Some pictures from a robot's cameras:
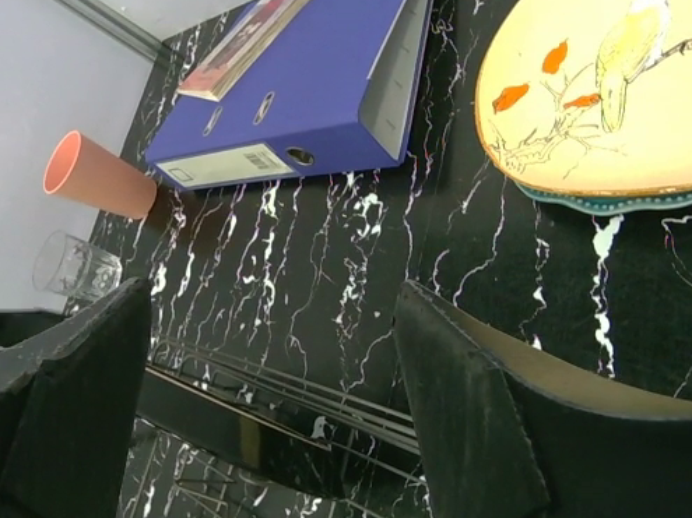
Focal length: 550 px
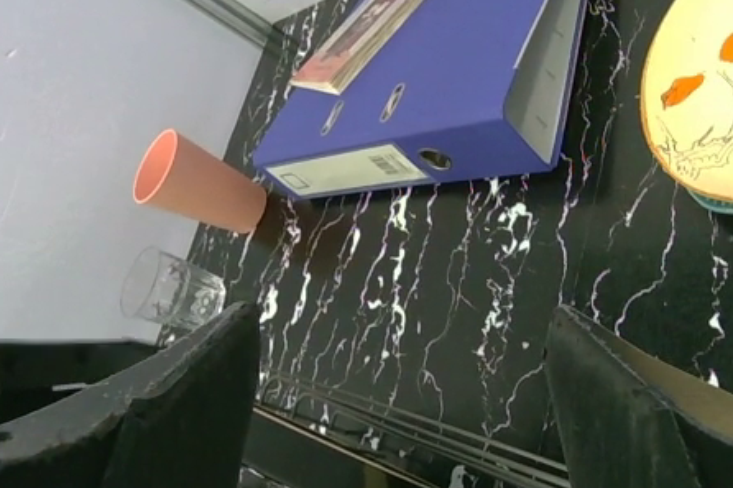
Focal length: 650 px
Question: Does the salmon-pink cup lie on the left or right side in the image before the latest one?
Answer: left

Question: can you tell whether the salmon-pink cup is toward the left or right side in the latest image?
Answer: left

